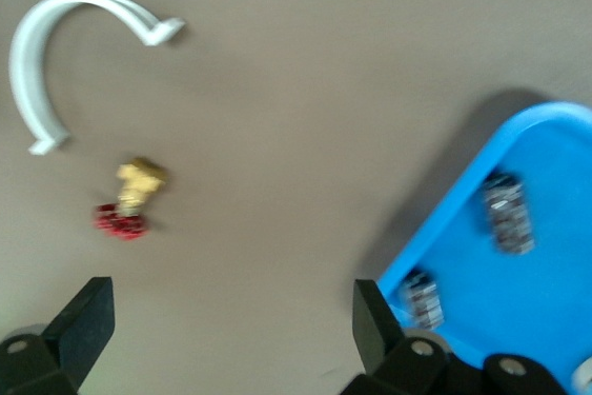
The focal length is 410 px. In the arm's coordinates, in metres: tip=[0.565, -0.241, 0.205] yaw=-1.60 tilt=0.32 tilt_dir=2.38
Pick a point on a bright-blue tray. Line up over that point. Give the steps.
Bright-blue tray: pixel (521, 304)
Where the gripper would land: (297, 142)
Gap right in the picture ≈ 0.203 m
Gap up in the picture ≈ -0.142 m
Picture right, in the arm's axes = (cos(yaw), sin(yaw)) = (cos(-1.60), sin(-1.60)) = (-0.029, -1.000)
Picture up, in the arm's axes = (-sin(yaw), cos(yaw)) = (1.000, -0.029)
Move = gap right × picture right + gap up × picture up = 0.203 × (-0.029, -1.000) + (-0.142) × (1.000, -0.029) = (-0.148, -0.199) m
Target = tip + move = (0.565, -0.241) + (-0.148, -0.199) = (0.417, -0.440) m
Length of the move = √((-0.148)² + (-0.199)²) = 0.248 m
Already lined up (within 0.02 m)? 0.248 ≥ 0.02, so no
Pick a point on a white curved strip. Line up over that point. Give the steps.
White curved strip: pixel (35, 28)
Where the gripper would land: (297, 142)
Gap right in the picture ≈ -0.233 m
Gap up in the picture ≈ 0.100 m
Picture right, in the arm's axes = (cos(yaw), sin(yaw)) = (cos(-1.60), sin(-1.60)) = (-0.029, -1.000)
Picture up, in the arm's axes = (-sin(yaw), cos(yaw)) = (1.000, -0.029)
Move = gap right × picture right + gap up × picture up = -0.233 × (-0.029, -1.000) + 0.100 × (1.000, -0.029) = (0.107, 0.230) m
Target = tip + move = (0.565, -0.241) + (0.107, 0.230) = (0.672, -0.011) m
Length of the move = √(0.107² + 0.230²) = 0.254 m
Already lined up (within 0.02 m)? 0.254 ≥ 0.02, so no
